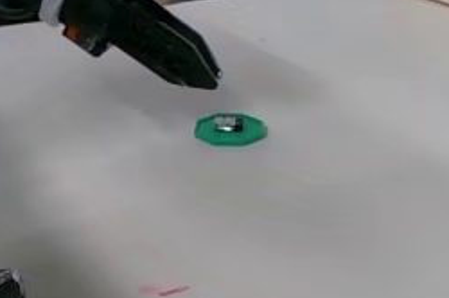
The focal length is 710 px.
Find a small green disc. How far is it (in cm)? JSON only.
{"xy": [225, 128], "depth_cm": 45.9}
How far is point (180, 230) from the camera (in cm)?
36.6
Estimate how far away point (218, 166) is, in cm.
42.6
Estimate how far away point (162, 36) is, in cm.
44.6
